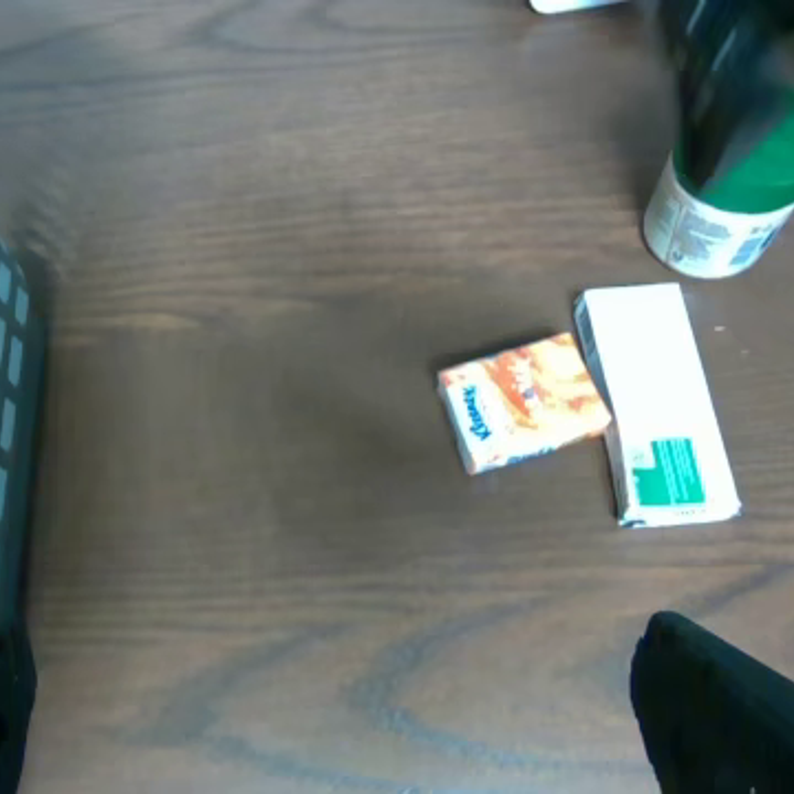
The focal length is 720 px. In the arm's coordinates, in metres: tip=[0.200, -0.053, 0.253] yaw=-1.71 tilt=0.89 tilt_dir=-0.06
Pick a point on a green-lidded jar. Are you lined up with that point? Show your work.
Green-lidded jar: pixel (715, 221)
Going straight down, the gripper lands at: (386, 705)
Gap right in the image: about 0.175 m
Gap up in the image: about 0.224 m
Image right, in the arm's axes = (cos(yaw), sin(yaw)) = (cos(-1.71), sin(-1.71)) = (-0.139, -0.990)
Image up, in the arm's axes = (-sin(yaw), cos(yaw)) = (0.990, -0.139)
Move = gap right * image right + gap up * image up = 0.175 * (-0.139, -0.990) + 0.224 * (0.990, -0.139) = (0.197, -0.204) m
Goal = tip + move = (0.200, -0.053) + (0.197, -0.204) = (0.397, -0.257) m
Length of the move = sqrt(0.197^2 + (-0.204)^2) = 0.284 m
Lined up (within 0.02 m)? 0.284 >= 0.02, so no
